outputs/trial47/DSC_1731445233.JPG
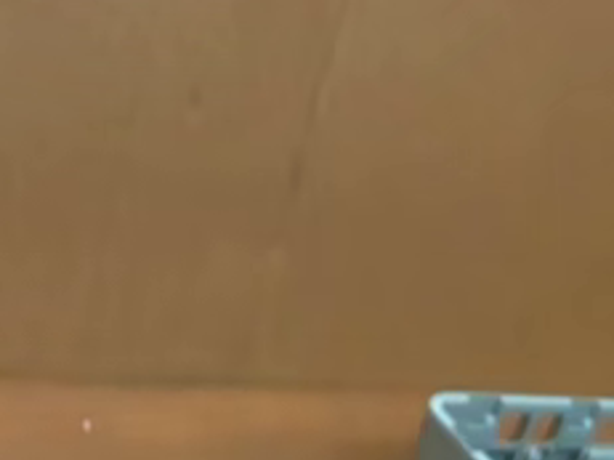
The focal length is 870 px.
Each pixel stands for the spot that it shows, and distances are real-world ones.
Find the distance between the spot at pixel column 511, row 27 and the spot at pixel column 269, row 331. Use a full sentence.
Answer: Going straight from the spot at pixel column 511, row 27 to the spot at pixel column 269, row 331 covers 33.0 cm.
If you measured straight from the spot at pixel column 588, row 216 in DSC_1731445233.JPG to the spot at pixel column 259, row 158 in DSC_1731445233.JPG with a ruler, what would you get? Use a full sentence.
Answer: The distance from the spot at pixel column 588, row 216 in DSC_1731445233.JPG to the spot at pixel column 259, row 158 in DSC_1731445233.JPG is 35.6 cm.
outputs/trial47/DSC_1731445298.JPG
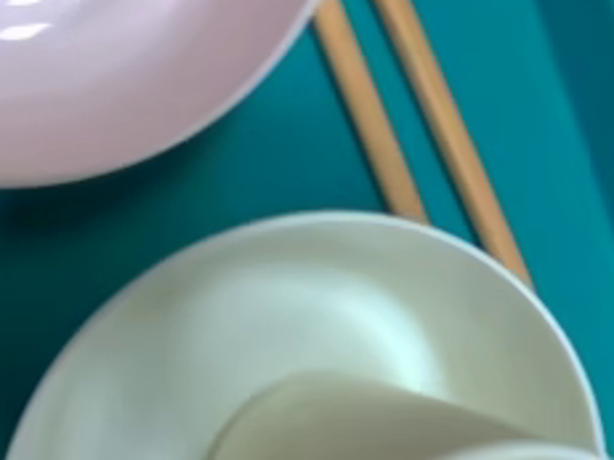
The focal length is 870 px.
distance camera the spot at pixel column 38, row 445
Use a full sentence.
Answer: The spot at pixel column 38, row 445 is at a depth of 16.0 cm.
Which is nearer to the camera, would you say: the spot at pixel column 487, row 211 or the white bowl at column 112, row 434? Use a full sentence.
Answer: Of the spot at pixel column 487, row 211 and the white bowl at column 112, row 434, the shallower in depth is the white bowl at column 112, row 434.
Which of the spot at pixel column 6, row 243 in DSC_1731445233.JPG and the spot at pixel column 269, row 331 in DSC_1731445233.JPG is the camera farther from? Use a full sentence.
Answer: Of the spot at pixel column 6, row 243 in DSC_1731445233.JPG and the spot at pixel column 269, row 331 in DSC_1731445233.JPG, the one with the larger depth is the spot at pixel column 269, row 331 in DSC_1731445233.JPG.
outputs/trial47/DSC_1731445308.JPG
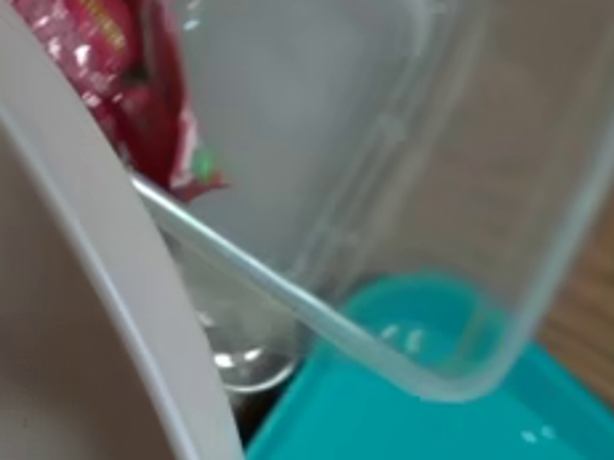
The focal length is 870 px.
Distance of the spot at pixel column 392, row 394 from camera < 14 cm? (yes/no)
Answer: No
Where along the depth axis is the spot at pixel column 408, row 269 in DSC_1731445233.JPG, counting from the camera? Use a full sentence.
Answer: The camera depth at the spot at pixel column 408, row 269 in DSC_1731445233.JPG is 80.0 cm.
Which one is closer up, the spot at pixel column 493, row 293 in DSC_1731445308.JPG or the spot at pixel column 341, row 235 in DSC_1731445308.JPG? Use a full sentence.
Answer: Comparing how far the spot at pixel column 493, row 293 in DSC_1731445308.JPG and the spot at pixel column 341, row 235 in DSC_1731445308.JPG are from the camera, the nearer is the spot at pixel column 493, row 293 in DSC_1731445308.JPG.
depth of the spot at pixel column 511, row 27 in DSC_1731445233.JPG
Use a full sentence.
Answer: The camera is separated from the spot at pixel column 511, row 27 in DSC_1731445233.JPG by 74.4 cm.
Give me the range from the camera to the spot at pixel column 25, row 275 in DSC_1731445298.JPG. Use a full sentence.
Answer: The camera sees the spot at pixel column 25, row 275 in DSC_1731445298.JPG at a depth of 18.7 cm.
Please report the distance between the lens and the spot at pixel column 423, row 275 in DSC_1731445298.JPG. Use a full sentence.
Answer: The depth of the spot at pixel column 423, row 275 in DSC_1731445298.JPG is 17.9 cm.
